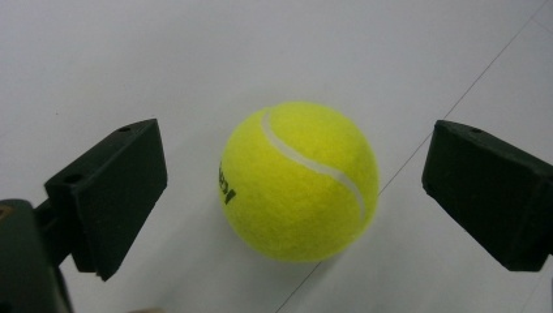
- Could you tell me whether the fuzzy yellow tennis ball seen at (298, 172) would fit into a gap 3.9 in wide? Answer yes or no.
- Yes
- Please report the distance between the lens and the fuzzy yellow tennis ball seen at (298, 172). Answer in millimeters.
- 87 mm
